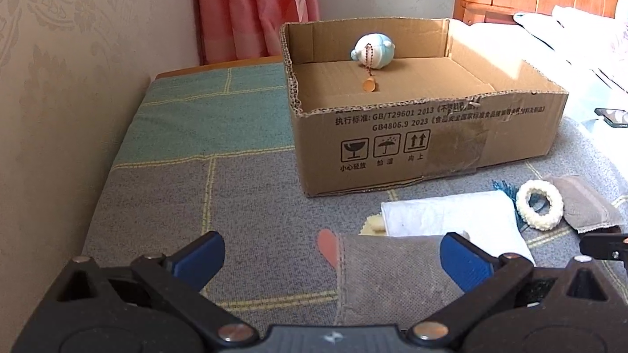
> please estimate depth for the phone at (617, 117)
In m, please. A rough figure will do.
It's about 0.59 meters away.
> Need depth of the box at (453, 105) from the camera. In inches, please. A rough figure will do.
Its depth is about 9 inches.
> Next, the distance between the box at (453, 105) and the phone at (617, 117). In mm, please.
roughly 716 millimeters
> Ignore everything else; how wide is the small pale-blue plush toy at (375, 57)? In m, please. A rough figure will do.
I'd estimate 0.05 meters.
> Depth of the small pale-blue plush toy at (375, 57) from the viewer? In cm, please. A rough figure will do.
Estimated at 39 centimeters.
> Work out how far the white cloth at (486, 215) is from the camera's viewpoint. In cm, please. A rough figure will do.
Estimated at 21 centimeters.
